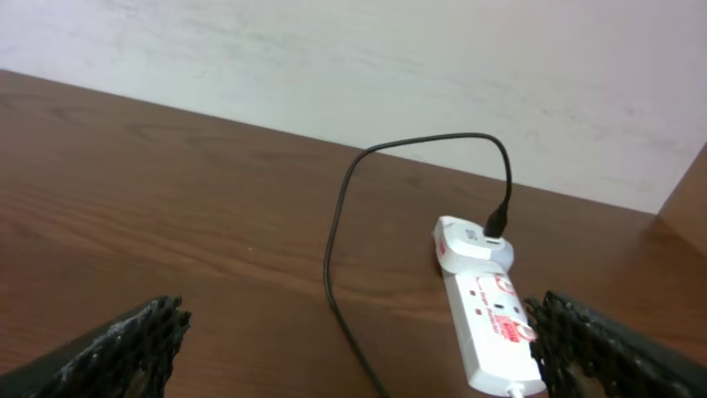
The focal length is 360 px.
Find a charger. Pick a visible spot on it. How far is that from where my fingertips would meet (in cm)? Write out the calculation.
Where the fingertips would meet: pixel (349, 329), depth ≈ 9.5 cm
Charger: pixel (475, 255), depth ≈ 33.5 cm
Forward = object depth - fingertip depth = 33.5 - 9.5 = 24.0 cm
Right of the fingertips ≈ 11.7 cm
Down from the fingertips ≈ 2.0 cm
Straight-line distance = √(forward² + right² + down²) = √(24.0² + 11.7² + 2.0²) = 26.8 cm
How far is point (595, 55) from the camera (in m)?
0.525
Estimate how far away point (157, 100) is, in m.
0.601
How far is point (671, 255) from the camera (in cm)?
48.8
